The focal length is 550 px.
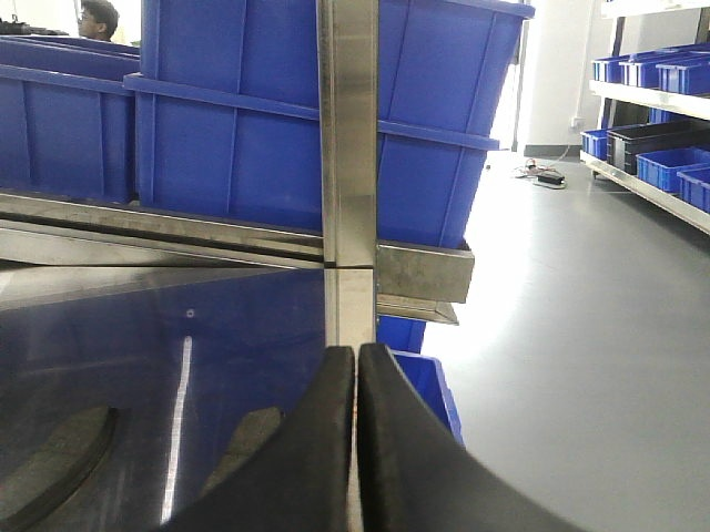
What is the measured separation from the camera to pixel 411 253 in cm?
71.1

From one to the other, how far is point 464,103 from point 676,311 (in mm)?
2236

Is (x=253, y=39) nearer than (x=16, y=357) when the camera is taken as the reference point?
No

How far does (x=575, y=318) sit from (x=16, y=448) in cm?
237.5

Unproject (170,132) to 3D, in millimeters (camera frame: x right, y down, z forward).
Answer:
(-235, -148, 698)

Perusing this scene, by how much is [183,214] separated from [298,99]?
209mm

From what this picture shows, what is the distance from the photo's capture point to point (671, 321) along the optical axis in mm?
2381

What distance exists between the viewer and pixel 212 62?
66.8 cm

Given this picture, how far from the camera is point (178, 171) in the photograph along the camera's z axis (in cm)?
71.8

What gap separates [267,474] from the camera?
0.071 meters

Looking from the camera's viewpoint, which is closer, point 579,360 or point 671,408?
point 671,408

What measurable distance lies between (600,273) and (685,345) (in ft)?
2.271

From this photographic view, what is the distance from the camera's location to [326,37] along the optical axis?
1.865 ft

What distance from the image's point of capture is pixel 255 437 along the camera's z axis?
350 mm

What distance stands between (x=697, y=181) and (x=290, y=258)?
3.136 m

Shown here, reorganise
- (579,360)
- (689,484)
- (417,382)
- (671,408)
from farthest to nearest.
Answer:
(579,360) → (671,408) → (689,484) → (417,382)

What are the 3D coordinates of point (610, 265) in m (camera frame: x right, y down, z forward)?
(1.356, 0.089, 2.928)

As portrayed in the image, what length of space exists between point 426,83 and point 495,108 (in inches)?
3.59

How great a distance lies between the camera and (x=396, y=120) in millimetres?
688

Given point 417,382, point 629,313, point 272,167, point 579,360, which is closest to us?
point 272,167

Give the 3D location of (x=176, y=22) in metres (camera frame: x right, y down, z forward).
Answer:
(-0.211, -0.268, 0.652)

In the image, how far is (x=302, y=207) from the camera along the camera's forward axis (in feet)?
2.402

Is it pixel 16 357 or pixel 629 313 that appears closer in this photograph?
pixel 16 357
